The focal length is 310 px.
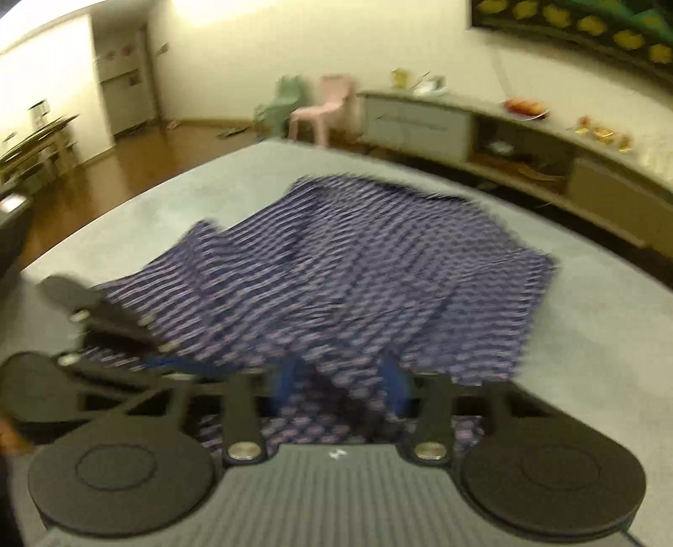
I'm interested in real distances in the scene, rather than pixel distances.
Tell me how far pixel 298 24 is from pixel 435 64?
45.12 inches

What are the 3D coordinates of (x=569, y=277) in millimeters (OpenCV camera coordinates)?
(262, -8, 283)

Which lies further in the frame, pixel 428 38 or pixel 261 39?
pixel 261 39

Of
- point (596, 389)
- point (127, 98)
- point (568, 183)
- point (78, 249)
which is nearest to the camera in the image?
point (596, 389)

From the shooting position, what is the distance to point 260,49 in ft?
6.86

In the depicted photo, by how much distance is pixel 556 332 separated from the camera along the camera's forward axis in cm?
23.2

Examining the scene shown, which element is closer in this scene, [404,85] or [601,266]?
[601,266]

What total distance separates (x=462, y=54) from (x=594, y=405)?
1.79 meters

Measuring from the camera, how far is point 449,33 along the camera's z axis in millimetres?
1222

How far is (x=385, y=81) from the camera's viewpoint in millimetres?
1681

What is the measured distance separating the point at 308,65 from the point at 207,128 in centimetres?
170.0

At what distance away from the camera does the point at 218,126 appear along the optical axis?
10.009 feet

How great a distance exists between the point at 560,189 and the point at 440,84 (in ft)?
2.78

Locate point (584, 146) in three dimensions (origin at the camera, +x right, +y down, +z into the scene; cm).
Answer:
(100.4, -55.8, 88.4)

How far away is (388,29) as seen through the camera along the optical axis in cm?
141.9

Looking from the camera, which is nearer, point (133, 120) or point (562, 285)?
point (562, 285)

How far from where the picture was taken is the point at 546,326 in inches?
9.40

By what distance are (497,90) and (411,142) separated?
1.926ft

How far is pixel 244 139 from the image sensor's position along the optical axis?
255.2 centimetres

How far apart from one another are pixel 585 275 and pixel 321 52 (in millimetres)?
2293

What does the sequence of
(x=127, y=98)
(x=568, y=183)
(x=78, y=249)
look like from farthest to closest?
(x=127, y=98), (x=568, y=183), (x=78, y=249)

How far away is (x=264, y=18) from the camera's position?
1847 mm

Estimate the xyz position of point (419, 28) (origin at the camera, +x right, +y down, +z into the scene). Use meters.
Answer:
(0.474, -1.456, 1.303)
